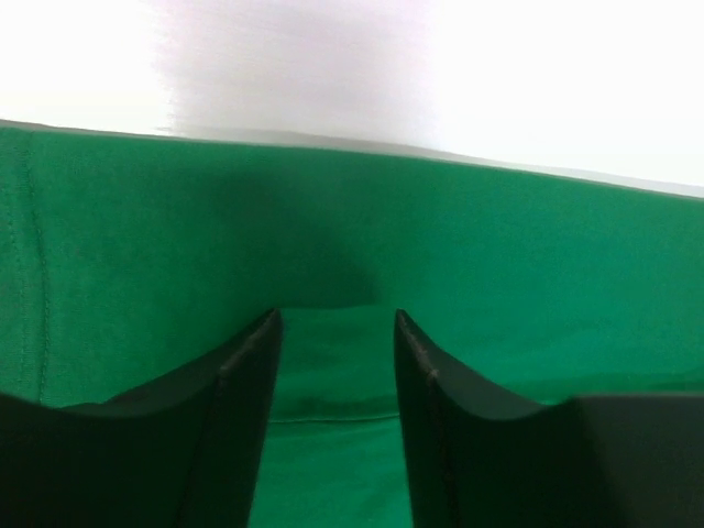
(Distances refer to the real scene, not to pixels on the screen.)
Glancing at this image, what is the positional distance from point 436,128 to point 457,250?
0.155ft

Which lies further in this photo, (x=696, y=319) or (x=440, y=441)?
(x=696, y=319)

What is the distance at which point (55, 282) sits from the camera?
12.9 cm

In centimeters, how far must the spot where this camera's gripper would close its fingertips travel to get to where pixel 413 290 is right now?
3.6

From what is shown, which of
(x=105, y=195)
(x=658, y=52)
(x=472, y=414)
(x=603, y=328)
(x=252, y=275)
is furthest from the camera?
(x=603, y=328)

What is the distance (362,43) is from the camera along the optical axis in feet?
0.436

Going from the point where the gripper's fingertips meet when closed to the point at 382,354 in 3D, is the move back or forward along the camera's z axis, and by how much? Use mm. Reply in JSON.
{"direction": "forward", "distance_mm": 25}

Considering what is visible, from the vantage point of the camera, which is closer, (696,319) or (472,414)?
(472,414)

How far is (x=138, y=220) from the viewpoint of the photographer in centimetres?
13.0

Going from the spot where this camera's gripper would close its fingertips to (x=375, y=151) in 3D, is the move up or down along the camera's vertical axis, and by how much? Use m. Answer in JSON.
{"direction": "up", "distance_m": 0.056}

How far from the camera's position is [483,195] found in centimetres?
16.3

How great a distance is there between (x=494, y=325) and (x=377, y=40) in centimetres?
12.2

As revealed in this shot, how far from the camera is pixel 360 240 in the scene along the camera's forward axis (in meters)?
0.154

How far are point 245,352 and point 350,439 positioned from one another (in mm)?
101

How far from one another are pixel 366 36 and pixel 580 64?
8.4 centimetres

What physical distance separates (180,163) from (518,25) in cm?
12.1

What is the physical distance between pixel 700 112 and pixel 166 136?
21.4cm

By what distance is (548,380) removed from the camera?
0.210 m

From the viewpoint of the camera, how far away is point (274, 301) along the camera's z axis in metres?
0.152

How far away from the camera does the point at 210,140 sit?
12.9cm

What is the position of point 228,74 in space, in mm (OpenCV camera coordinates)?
(-36, -56, 125)

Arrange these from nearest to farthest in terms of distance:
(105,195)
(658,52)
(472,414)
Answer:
1. (472,414)
2. (105,195)
3. (658,52)

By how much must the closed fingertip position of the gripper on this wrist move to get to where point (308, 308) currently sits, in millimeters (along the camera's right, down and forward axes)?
(-10, -2, 8)

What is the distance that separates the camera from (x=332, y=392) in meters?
0.173

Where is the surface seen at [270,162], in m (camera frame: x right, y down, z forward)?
(-0.026, -0.033, 0.136)

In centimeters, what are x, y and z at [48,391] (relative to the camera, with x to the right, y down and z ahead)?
(-9.9, 4.0, 13.9)

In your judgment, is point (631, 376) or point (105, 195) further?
point (631, 376)
